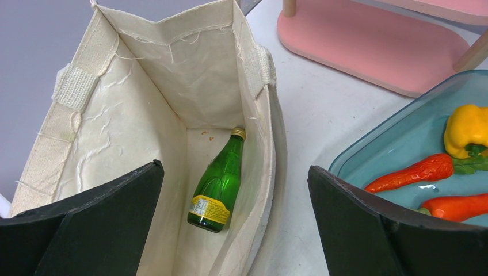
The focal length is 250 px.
**does the gripper need to shift right to line up with the bag near <167, 81>
Reply YES or NO.**
NO

**What's the horizontal offset of the green bottle near <217, 188> from the tool tip in this view?**
1.5 inches to the left

**How deep is the bag near <167, 81> relative to the fingertips, in the gripper's pointing direction?**
7.3 inches

